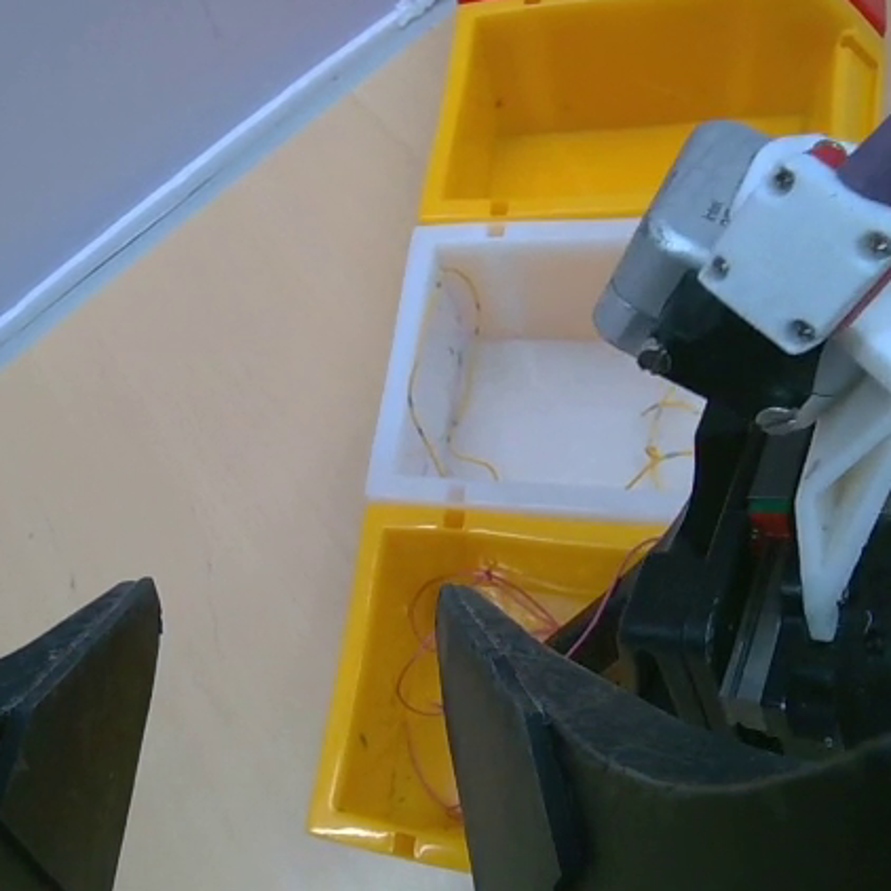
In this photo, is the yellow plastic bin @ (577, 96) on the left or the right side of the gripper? right
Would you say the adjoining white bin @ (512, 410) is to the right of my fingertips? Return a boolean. true
